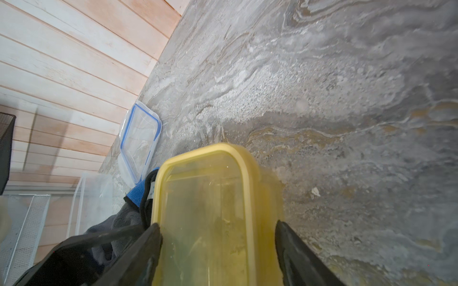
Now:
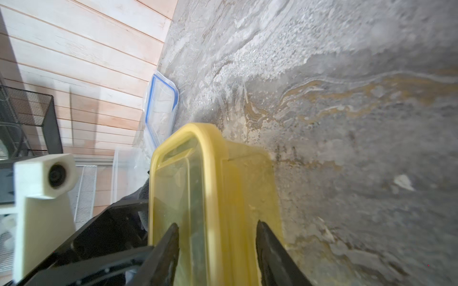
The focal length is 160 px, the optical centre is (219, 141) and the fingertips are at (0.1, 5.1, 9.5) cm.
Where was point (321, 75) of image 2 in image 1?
[272, 125]
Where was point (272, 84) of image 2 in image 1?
[242, 126]
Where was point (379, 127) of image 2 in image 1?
[303, 159]
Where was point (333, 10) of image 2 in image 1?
[277, 87]
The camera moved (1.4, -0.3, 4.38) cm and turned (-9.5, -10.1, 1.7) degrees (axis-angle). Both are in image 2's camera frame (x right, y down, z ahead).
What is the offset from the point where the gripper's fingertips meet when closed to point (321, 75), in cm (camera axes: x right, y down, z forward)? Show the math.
Same point in image 1: (272, 125)
Lens distortion: small, but non-square pixels can throw off triangulation
Depth: about 11.0 cm
Right of the camera: about 7.0 cm
Down from the camera: about -4.2 cm
Offset = (right, down, depth) - fingertips = (7.0, -4.2, 11.0) - (0.1, 5.1, 9.5) = (6.9, -9.3, 1.5) cm
Between the fingers? no
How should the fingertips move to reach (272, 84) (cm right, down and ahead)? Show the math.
Same point in image 1: (242, 126)
Lens distortion: small, but non-square pixels can throw off triangulation
Depth: about 14.2 cm
Right of the camera: about 4.7 cm
Down from the camera: about -4.7 cm
Offset = (right, down, depth) - fingertips = (4.7, -4.7, 14.2) - (0.1, 5.1, 9.5) = (4.6, -9.8, 4.7) cm
Between the fingers? no
